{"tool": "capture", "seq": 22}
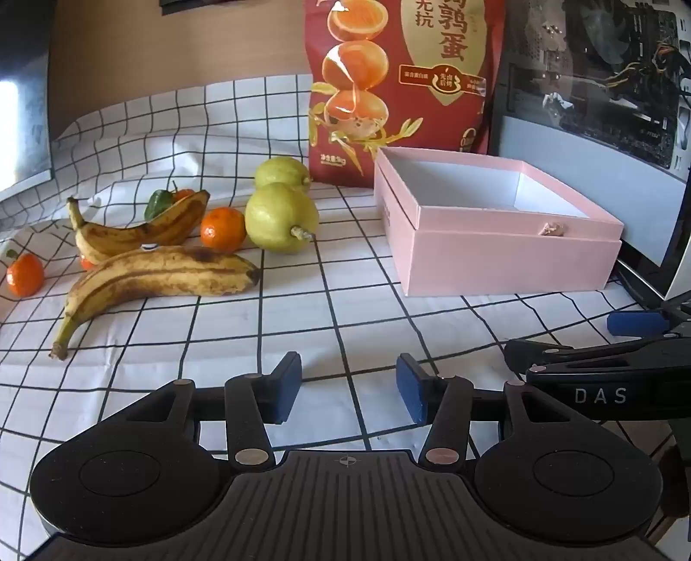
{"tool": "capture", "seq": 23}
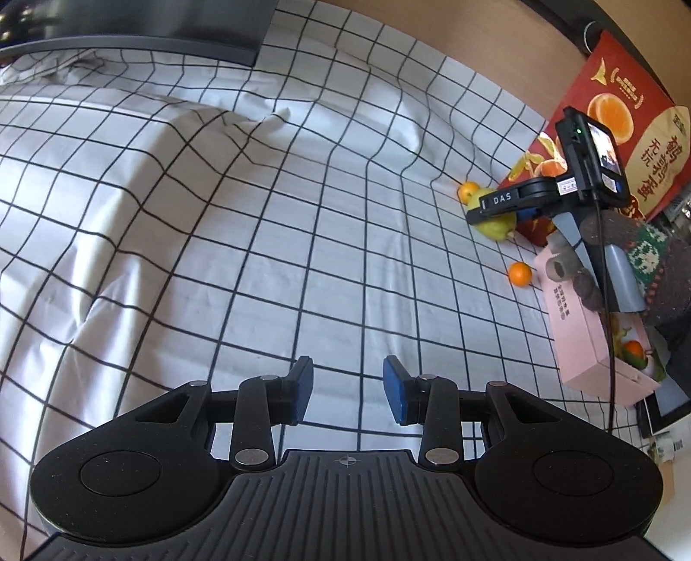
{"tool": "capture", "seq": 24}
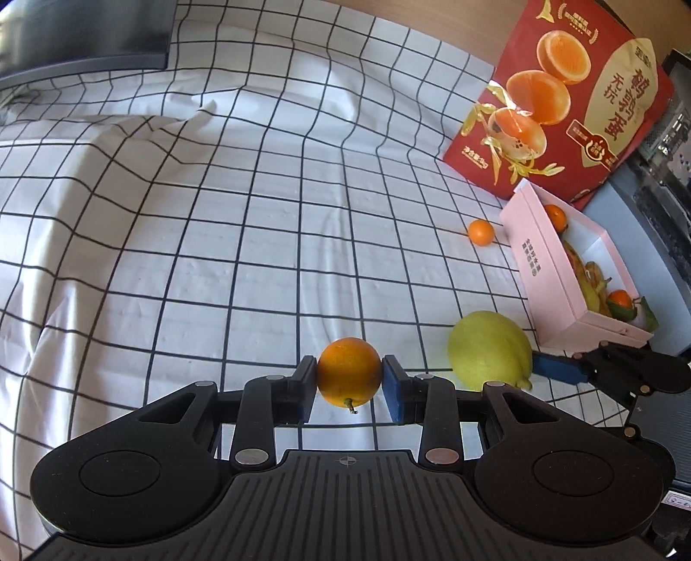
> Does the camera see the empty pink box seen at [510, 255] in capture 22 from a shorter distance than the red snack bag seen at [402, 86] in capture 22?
Yes.
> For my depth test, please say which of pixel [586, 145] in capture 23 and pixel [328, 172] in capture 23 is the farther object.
pixel [328, 172] in capture 23
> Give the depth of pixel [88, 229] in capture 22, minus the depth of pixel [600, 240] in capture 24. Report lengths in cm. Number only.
-18.7
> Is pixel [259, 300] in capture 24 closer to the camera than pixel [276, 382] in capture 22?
No.
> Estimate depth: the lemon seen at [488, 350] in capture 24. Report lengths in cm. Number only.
19.8
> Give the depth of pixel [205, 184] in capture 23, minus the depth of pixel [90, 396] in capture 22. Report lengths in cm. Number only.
11.4
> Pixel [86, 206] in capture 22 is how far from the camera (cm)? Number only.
34.9
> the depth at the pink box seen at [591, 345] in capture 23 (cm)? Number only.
26.2
